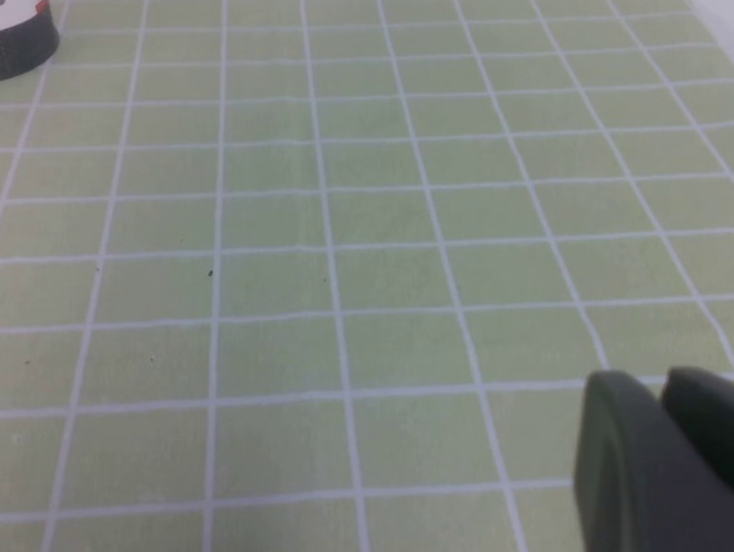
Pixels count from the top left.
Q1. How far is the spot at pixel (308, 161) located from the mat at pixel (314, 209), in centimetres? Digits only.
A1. 3.9

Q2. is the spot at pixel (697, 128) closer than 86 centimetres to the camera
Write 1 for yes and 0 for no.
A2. 1

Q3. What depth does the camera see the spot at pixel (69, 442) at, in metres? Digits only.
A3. 0.286

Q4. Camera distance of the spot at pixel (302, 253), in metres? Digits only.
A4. 0.365

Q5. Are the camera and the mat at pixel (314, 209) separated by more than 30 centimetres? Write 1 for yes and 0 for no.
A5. 1

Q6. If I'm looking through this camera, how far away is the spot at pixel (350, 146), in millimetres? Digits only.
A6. 427

